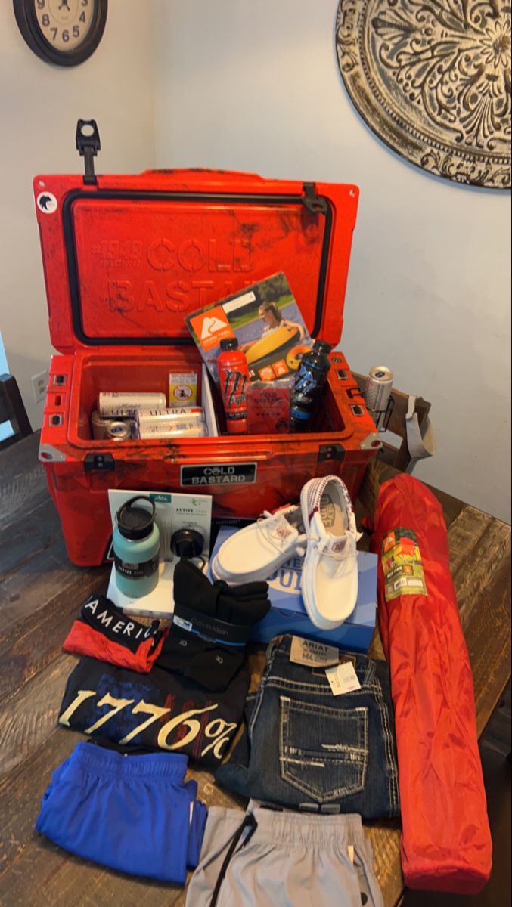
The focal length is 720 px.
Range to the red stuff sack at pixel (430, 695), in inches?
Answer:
~46.0 in
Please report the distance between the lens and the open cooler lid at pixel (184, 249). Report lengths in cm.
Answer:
~145.9 cm
